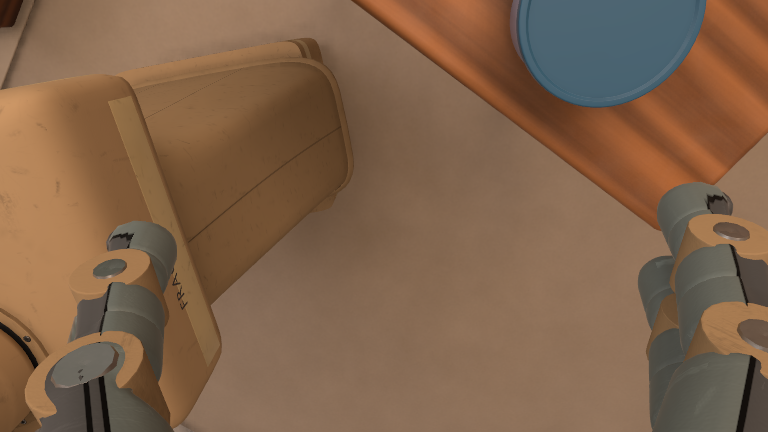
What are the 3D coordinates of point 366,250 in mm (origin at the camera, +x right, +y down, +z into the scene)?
(-49, 97, 1382)

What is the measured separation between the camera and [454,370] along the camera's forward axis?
152.5 cm

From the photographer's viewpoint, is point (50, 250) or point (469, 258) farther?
point (469, 258)

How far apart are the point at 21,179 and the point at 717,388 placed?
369 mm

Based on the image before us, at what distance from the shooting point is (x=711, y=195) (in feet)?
0.333

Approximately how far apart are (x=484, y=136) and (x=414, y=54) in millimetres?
270

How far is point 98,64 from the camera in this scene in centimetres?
121.9

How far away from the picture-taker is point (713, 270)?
7.9cm

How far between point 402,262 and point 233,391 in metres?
0.725

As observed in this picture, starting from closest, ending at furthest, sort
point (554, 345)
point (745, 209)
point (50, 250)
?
1. point (50, 250)
2. point (745, 209)
3. point (554, 345)

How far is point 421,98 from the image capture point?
121.8cm

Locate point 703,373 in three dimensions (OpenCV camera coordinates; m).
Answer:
(0.040, 0.020, 0.062)

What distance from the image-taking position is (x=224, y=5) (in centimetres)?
115.6

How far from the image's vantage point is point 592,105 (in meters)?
0.367

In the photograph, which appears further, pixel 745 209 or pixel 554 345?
pixel 554 345

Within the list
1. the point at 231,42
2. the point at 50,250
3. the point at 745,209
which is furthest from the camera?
the point at 745,209

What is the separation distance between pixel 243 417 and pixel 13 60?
1.225 meters

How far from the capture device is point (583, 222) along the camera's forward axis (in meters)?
1.325

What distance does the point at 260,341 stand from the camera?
4.964ft

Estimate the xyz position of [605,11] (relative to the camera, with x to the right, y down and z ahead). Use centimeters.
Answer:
(15.6, -14.4, 34.4)

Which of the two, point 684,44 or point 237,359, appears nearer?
point 684,44

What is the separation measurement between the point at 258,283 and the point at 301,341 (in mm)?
232

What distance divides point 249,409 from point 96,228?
4.754 ft
